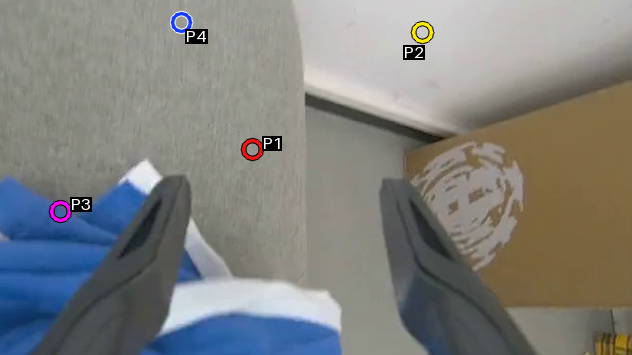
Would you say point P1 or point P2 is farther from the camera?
Point P2
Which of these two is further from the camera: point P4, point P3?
Point P4
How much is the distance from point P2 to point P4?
35.1 cm
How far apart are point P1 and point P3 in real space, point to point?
11.3 cm
